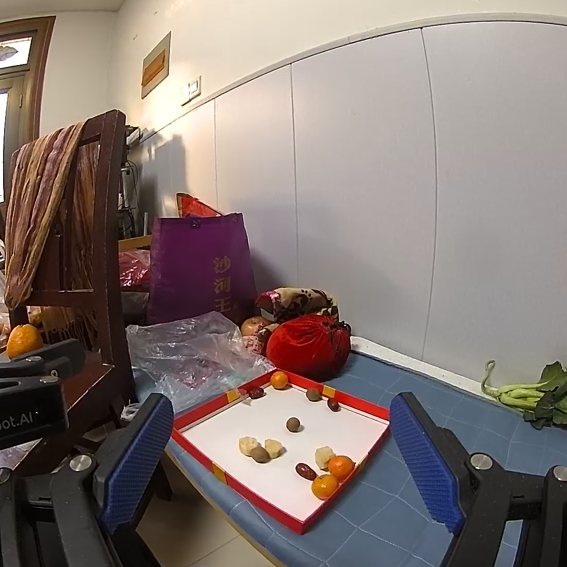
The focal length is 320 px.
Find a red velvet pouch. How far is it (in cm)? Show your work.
Pixel: (312, 345)
Edges: (273, 332), (347, 356)
Span in the image = sqrt((347 - 273)^2 + (356 - 332)^2) = 78 px
True span ≈ 16.5 cm
Depth = focal length * true span / span in the image = 320 * 16.5 / 78 = 67.7 cm
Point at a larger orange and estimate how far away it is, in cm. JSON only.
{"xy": [25, 337], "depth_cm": 48.6}
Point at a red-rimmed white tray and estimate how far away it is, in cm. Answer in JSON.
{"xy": [208, 431], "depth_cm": 47.7}
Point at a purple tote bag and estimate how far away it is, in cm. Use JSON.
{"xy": [200, 258], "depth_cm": 68.2}
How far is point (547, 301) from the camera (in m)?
0.425
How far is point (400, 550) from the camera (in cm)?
26.1
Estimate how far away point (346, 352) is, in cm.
63.9
